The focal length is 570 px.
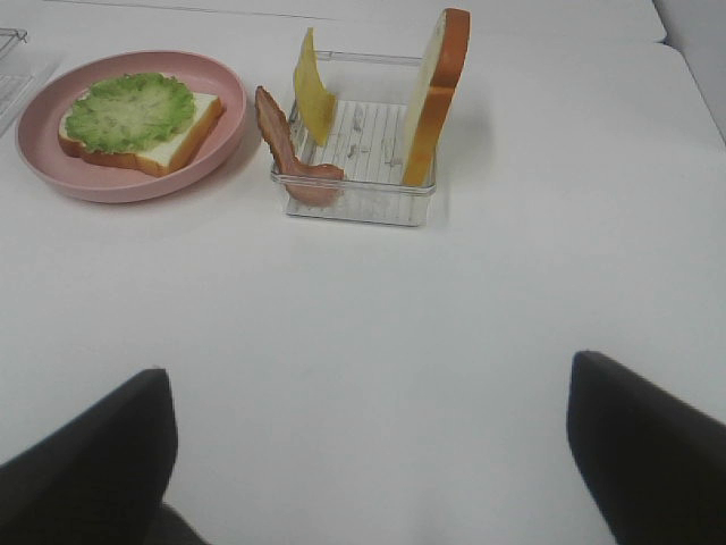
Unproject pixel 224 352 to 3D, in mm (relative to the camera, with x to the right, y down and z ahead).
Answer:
(-98, 71, 399)

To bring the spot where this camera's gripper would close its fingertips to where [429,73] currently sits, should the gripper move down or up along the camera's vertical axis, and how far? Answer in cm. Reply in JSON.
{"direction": "up", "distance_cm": 17.1}

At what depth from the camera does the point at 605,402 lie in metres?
0.104

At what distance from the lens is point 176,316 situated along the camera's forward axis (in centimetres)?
41.8

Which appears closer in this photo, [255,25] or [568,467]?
[568,467]

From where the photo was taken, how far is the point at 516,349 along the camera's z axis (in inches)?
15.83

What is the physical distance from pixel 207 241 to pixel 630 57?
51.2cm

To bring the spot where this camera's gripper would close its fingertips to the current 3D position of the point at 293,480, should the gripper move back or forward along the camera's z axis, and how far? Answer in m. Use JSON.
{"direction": "forward", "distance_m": 0.222}

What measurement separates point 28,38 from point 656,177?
694mm

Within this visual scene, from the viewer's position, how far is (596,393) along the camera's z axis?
0.107 metres

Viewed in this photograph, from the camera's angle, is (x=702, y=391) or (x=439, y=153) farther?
(x=439, y=153)

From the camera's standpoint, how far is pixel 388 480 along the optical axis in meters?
0.342

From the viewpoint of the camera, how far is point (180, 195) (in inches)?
19.69

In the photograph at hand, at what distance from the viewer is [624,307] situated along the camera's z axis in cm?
42.7

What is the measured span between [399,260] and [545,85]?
293 millimetres

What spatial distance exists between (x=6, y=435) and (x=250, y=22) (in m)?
0.521

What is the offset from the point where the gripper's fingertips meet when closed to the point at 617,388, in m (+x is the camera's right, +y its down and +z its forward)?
(0.044, -0.007, -0.020)

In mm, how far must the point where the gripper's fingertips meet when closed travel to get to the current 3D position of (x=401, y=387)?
269

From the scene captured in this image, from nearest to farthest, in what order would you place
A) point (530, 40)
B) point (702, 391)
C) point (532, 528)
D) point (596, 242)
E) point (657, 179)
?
point (532, 528) < point (702, 391) < point (596, 242) < point (657, 179) < point (530, 40)

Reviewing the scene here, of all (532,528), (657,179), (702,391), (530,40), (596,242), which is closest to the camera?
(532,528)

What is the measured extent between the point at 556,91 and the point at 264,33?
1.117 feet

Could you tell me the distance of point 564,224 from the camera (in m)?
0.481

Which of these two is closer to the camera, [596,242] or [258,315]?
[258,315]

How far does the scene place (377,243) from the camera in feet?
1.529

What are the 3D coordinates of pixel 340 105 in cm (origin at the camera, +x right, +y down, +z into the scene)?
(-2.3, -15.2, 58.8)

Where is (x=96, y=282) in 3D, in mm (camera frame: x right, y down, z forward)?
(-204, 23, 438)

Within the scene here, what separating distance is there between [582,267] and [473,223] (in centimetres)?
9.3
